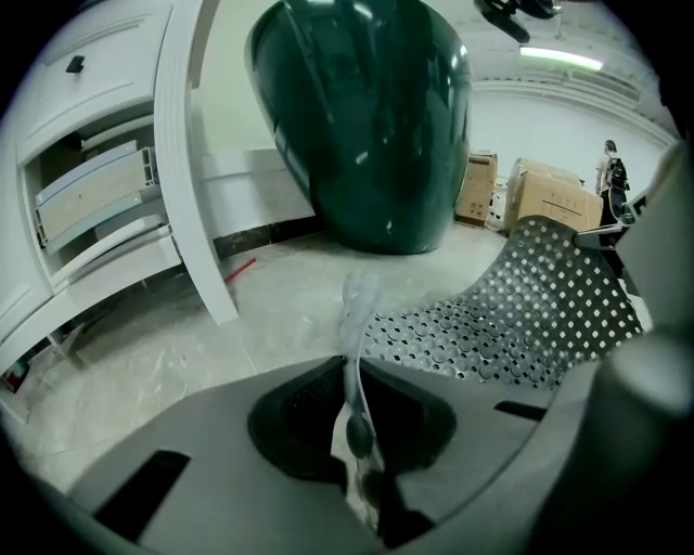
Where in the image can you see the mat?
(522, 324)

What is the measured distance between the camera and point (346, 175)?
1.416 ft

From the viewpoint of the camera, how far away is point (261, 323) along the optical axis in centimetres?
31.3

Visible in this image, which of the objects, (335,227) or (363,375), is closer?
(363,375)

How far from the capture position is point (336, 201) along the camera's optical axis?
0.513 metres

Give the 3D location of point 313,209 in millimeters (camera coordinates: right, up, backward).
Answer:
(-137, 269, -625)

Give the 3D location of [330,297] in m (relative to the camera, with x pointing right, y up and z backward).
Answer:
(-0.043, -0.050, -0.386)

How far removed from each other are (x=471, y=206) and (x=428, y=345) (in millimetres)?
1321

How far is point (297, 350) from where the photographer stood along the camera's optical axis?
0.258 metres

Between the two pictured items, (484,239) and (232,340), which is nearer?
(232,340)

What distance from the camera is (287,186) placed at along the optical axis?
0.715 meters

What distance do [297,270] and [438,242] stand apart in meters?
0.561

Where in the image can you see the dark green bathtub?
(363, 118)

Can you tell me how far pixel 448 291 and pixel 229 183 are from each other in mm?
890

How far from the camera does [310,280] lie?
1.507ft

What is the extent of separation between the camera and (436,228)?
0.547 metres

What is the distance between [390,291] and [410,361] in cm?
19.6

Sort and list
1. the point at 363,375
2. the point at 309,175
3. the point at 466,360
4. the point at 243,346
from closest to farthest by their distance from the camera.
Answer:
the point at 363,375, the point at 466,360, the point at 243,346, the point at 309,175

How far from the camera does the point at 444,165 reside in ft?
1.206
